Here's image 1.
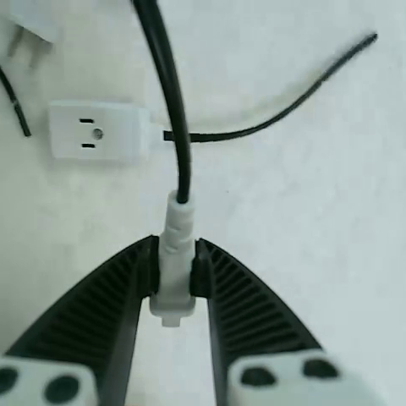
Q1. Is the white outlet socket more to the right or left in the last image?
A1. Left.

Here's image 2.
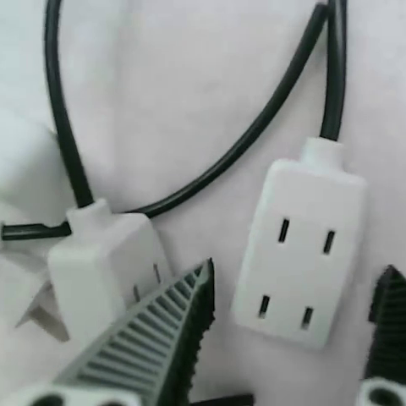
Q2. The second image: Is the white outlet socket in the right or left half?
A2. Right.

